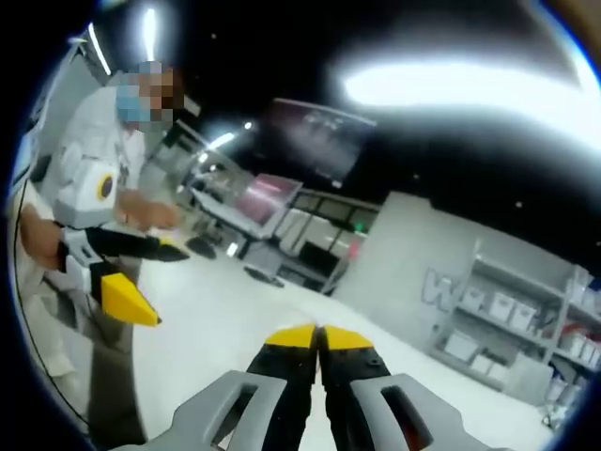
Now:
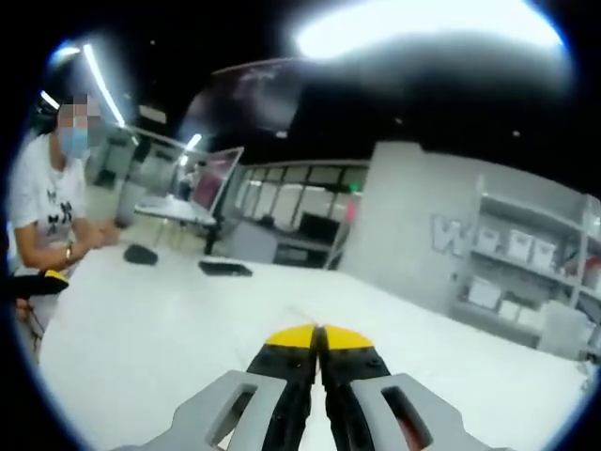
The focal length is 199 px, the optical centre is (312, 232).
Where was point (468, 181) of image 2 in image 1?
[465, 243]
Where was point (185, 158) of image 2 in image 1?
[204, 155]
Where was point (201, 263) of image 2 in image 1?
[245, 268]
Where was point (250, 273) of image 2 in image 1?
[281, 285]
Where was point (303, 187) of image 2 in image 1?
[310, 216]
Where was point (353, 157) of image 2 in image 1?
[367, 200]
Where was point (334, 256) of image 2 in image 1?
[328, 288]
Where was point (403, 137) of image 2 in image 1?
[417, 192]
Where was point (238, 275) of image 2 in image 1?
[273, 285]
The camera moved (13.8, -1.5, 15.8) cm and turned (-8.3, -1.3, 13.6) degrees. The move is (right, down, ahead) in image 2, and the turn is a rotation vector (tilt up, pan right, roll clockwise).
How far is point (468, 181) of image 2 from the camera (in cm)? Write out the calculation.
Same point in image 1: (465, 243)
Lens distortion: too large to triangulate
Depth by eye ≈ 235.9 cm
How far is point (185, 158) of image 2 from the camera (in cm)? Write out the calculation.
Same point in image 1: (204, 155)
Lens distortion: too large to triangulate
Depth by eye ≈ 371.4 cm
